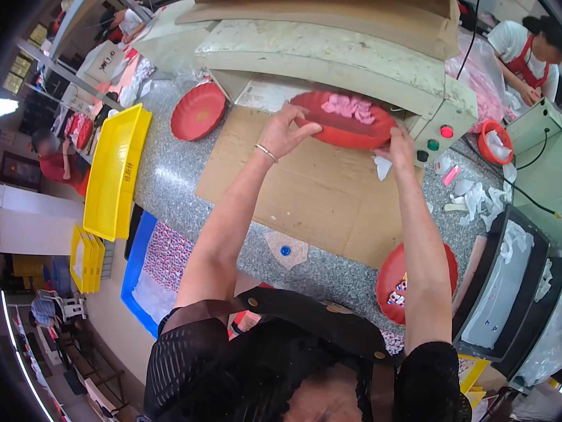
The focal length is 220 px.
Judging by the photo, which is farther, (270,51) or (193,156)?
(193,156)

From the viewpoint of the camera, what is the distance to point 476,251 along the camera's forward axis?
0.443 m

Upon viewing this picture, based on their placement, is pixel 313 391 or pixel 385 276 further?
pixel 385 276

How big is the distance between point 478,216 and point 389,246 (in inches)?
12.88

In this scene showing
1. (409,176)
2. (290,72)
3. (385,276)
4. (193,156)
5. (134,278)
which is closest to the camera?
(409,176)

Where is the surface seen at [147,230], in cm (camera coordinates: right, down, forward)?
(-68.6, 10.0, 95.6)

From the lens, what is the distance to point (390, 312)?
18.23 inches

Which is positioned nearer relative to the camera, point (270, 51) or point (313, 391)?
point (313, 391)

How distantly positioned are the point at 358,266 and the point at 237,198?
14.83 inches

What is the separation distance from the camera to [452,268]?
16.41 inches

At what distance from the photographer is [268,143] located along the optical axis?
1.243 ft

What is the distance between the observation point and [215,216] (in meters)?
0.341

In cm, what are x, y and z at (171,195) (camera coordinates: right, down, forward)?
(-40.8, -5.6, 72.8)

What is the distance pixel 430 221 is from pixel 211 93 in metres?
0.839

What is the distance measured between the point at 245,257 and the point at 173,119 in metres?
0.589

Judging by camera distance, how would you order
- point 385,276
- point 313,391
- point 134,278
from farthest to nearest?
point 134,278, point 385,276, point 313,391

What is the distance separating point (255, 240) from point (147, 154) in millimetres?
632

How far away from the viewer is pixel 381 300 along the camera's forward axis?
480 mm

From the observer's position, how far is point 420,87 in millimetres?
271

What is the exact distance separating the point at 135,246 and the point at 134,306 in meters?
0.394

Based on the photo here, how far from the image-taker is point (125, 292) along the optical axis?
37.01 inches

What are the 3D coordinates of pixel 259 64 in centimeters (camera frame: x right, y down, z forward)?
(-5.5, -32.7, 40.5)

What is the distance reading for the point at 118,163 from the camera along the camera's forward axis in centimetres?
91.8
